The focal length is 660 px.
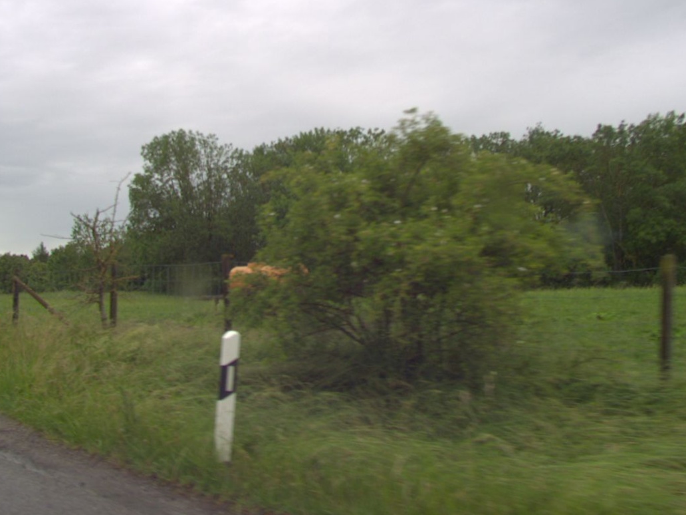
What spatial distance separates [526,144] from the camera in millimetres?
77475

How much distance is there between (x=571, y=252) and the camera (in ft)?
18.1

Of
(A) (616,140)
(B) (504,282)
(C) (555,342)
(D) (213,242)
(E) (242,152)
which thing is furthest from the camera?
(E) (242,152)

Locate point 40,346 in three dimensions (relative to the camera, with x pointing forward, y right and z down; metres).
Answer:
(8.25, -3.94, 1.14)

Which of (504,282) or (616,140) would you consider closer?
(504,282)

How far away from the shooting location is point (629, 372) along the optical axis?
5494 millimetres

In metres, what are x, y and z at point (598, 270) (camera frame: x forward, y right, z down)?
(5.66, 2.03, 0.10)

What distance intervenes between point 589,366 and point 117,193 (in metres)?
6.37

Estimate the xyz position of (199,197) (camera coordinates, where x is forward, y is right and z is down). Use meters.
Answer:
(67.86, -14.98, -6.11)

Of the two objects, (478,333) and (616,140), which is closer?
(478,333)

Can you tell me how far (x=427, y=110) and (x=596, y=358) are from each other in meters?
2.44

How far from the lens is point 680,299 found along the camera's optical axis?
5175 millimetres

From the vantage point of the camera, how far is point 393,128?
21.2ft

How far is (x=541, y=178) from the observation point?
5.86 m

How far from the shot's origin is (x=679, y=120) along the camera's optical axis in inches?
2717

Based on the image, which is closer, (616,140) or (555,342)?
(555,342)

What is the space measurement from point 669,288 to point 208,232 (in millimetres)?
67045

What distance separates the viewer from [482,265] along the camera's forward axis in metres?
4.76

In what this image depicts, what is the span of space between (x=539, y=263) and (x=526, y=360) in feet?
3.31

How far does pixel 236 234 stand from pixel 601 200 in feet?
212

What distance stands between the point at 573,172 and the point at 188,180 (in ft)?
222

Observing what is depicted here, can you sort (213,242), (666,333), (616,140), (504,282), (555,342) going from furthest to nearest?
(213,242), (616,140), (555,342), (666,333), (504,282)

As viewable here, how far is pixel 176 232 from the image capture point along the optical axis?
69.3 meters
